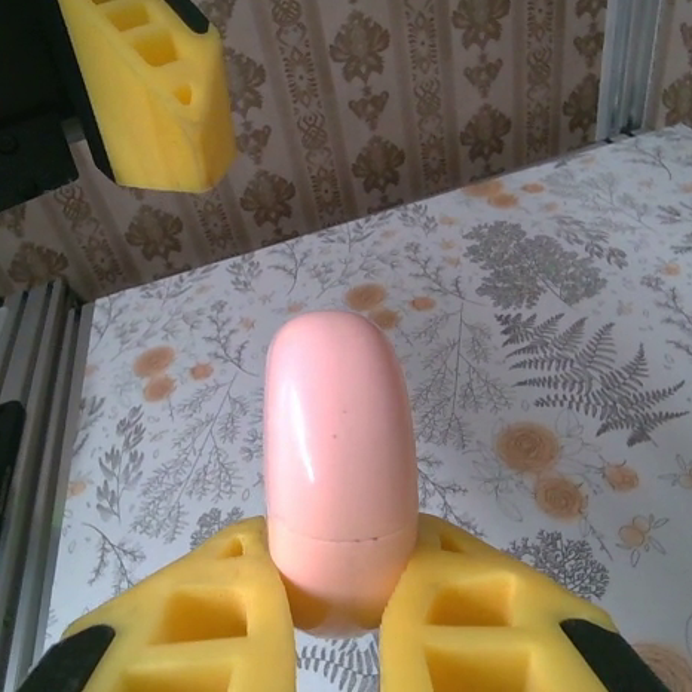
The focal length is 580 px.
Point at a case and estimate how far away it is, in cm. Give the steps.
Pixel: (336, 453)
Edge pixels: (340, 312), (340, 606)
Apparent size = 606 - 312 = 294 px
True size: about 3.8 cm
Depth = focal length * true size / apparent size = 580 * 3.8 / 294 = 7.5 cm
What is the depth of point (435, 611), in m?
0.069
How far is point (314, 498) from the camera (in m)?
0.071
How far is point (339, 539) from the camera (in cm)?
7.0
